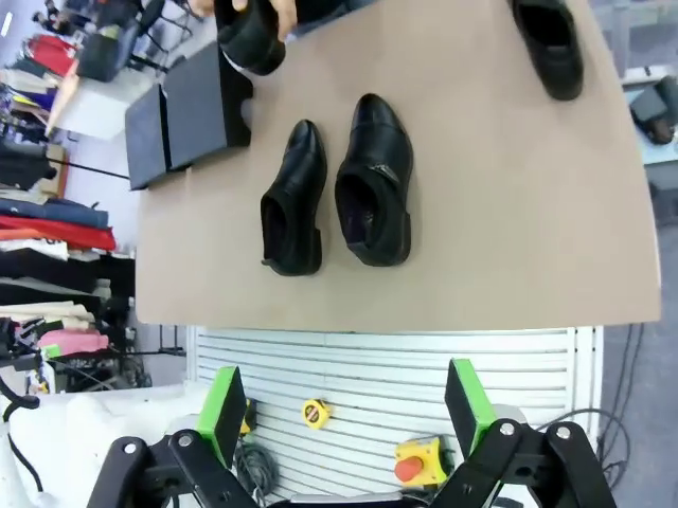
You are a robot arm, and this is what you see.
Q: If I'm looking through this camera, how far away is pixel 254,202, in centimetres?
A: about 74.6 cm
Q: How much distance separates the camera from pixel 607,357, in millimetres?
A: about 1066 mm
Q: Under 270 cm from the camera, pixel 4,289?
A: yes
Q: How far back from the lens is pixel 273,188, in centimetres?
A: about 57.9 cm
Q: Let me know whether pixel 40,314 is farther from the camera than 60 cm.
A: yes
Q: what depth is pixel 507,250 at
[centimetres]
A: about 46.2 cm
